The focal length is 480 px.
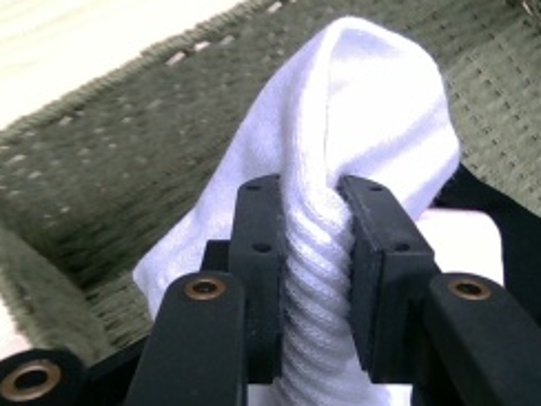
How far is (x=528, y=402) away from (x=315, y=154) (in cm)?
6.5

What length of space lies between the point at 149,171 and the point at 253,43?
10.0 centimetres

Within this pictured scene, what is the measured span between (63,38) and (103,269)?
6.46 inches

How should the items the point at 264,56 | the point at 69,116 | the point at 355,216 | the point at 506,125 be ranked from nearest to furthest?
the point at 355,216 < the point at 69,116 < the point at 264,56 < the point at 506,125

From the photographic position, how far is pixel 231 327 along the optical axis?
67 mm

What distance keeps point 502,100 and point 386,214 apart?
0.973 ft

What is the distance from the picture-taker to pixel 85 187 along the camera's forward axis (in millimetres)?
256

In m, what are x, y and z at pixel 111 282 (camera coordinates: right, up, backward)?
(-0.094, -0.047, -0.285)

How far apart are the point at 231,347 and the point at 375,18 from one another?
283 millimetres

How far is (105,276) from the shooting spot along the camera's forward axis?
0.936 ft

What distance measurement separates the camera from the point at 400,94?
138 mm

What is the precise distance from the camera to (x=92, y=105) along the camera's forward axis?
0.203 metres

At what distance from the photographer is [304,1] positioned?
23.6cm

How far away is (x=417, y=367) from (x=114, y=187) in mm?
231

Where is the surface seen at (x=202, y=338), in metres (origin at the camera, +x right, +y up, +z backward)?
(-0.009, -0.018, -0.064)

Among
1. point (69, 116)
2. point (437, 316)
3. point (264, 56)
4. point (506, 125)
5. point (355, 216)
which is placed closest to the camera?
point (437, 316)

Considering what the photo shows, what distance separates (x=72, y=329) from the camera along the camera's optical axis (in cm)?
21.0

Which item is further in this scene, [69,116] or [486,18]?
[486,18]

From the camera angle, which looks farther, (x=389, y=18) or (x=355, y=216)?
(x=389, y=18)

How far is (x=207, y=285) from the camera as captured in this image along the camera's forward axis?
3.04 inches

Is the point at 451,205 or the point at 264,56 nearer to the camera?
the point at 264,56

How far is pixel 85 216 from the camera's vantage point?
28.5 cm

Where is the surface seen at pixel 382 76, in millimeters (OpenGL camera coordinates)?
(32, 36, -138)
